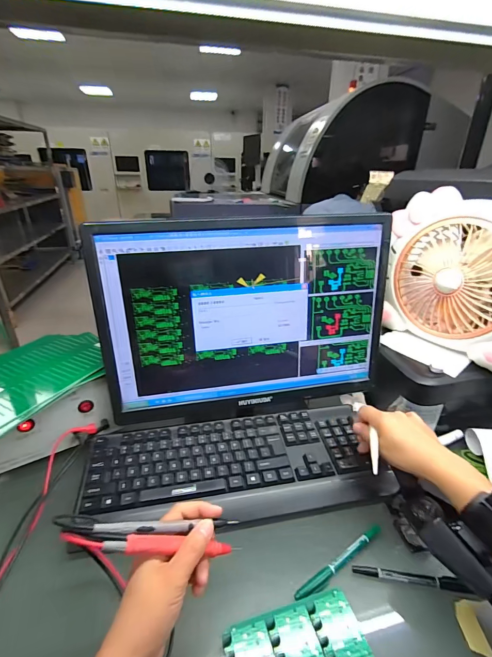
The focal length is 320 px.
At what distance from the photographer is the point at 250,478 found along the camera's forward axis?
0.449m

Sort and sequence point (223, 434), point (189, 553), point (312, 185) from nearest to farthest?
point (189, 553)
point (223, 434)
point (312, 185)

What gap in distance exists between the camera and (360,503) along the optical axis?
443 millimetres

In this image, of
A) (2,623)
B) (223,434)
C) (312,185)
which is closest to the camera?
(2,623)

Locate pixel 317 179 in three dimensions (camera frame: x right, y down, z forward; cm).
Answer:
(54.9, -115.0, 247.9)

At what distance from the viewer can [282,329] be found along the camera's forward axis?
51.0 centimetres

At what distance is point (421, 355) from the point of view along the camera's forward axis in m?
0.573

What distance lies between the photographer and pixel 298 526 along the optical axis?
16.18 inches

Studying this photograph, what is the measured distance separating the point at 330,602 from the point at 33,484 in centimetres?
46.0

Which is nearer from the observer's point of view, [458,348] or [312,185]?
[458,348]

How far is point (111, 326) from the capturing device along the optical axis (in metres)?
0.455

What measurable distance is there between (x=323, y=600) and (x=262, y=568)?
80 millimetres

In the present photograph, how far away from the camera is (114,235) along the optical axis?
16.37 inches

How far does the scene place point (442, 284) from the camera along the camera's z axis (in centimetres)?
52.8

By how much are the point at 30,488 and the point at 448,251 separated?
2.666 ft

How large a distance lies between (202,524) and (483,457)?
450 mm

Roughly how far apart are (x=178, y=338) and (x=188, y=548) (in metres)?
0.267

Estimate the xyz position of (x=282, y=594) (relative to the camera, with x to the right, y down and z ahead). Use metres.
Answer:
(0.041, 0.304, 0.366)

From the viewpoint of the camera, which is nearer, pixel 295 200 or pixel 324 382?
pixel 324 382

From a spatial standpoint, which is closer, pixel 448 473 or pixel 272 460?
pixel 448 473

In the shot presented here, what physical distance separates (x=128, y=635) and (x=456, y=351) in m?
0.590

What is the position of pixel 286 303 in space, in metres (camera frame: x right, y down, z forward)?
(0.063, -0.039, 0.501)

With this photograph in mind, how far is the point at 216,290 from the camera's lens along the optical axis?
46.6cm
